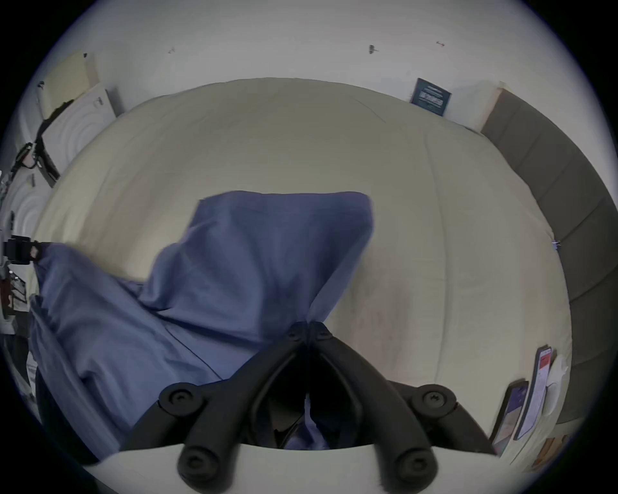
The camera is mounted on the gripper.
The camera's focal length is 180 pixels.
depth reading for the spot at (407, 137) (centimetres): 26.8
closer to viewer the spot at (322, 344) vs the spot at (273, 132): spot at (322, 344)
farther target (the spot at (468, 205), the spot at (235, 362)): spot at (468, 205)
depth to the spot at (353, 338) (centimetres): 11.7
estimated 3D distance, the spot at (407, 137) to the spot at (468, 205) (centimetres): 17.0
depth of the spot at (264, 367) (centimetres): 6.2
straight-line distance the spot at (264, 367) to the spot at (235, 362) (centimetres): 5.5
